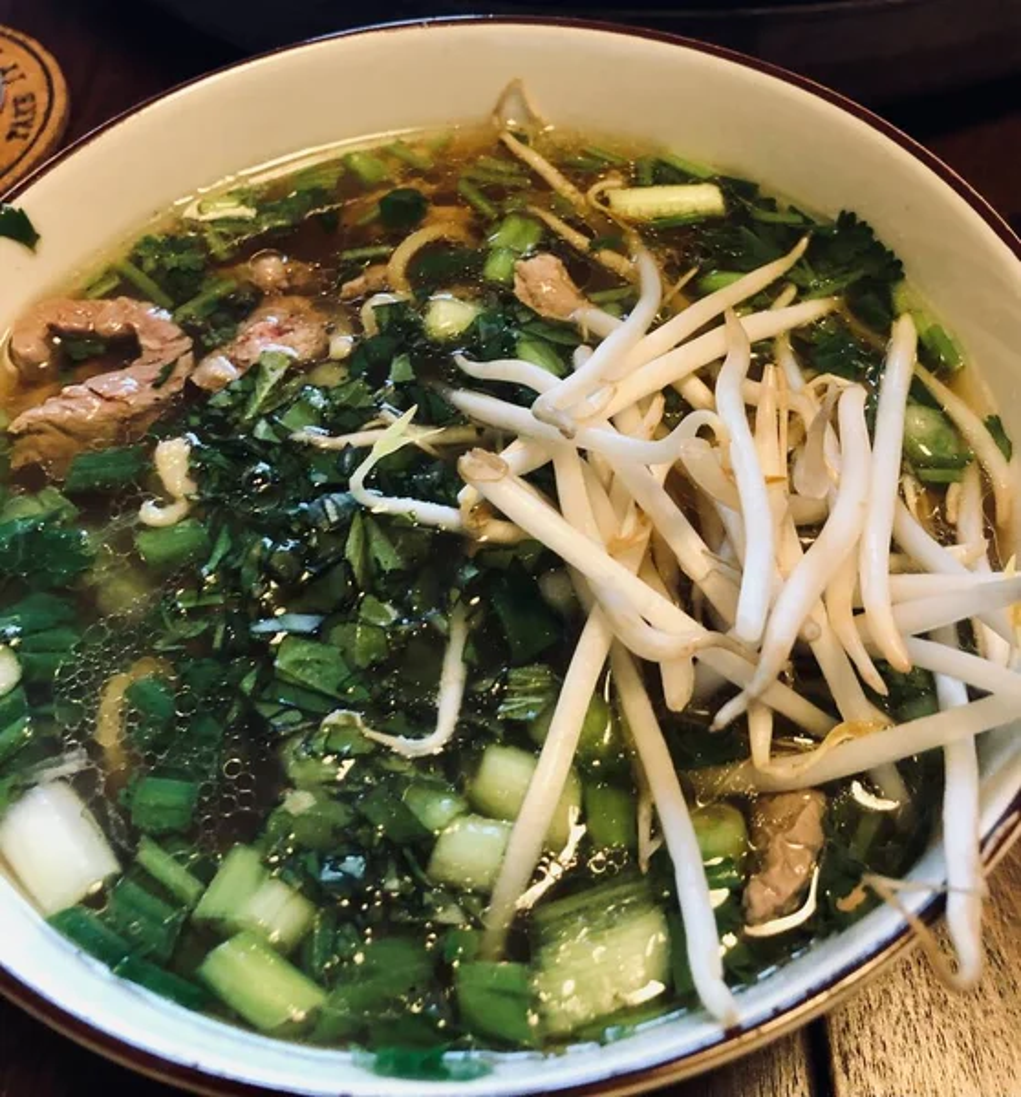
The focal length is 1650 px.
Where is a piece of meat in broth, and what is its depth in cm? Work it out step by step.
Location: (103, 392)
Edge pixels: (11, 457), (167, 317)
Size in the image = sqrt((167 - 11)^2 + (457 - 317)^2) = 210 px
Real size: about 4.4 cm
Distance from the camera = focal length * real size / size in the image = 1650 * 4.4 / 210 = 34.6 cm
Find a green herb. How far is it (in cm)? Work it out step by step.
Location: (105, 468)
Edge pixels: (64, 481), (147, 457)
Size in the image = sqrt((147 - 64)^2 + (481 - 457)^2) = 86 px
Real size: about 1.7 cm
Distance from the camera = focal length * real size / size in the image = 1650 * 1.7 / 86 = 32.6 cm
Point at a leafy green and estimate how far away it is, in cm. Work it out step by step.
Location: (423, 1065)
Edge pixels: (355, 1059), (491, 1070)
Size in the image = sqrt((491 - 355)^2 + (1070 - 1059)^2) = 136 px
Real size: about 2.1 cm
Distance from the camera = focal length * real size / size in the image = 1650 * 2.1 / 136 = 25.5 cm
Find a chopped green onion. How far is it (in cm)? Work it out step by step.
Location: (260, 984)
Edge pixels: (211, 953), (313, 1017)
Size in the image = sqrt((313 - 211)^2 + (1017 - 953)^2) = 120 px
Real size: about 2.0 cm
Distance from the camera = focal length * real size / size in the image = 1650 * 2.0 / 120 = 27.5 cm
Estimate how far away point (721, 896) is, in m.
0.275
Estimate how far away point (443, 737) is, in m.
0.290
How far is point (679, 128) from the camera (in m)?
0.380
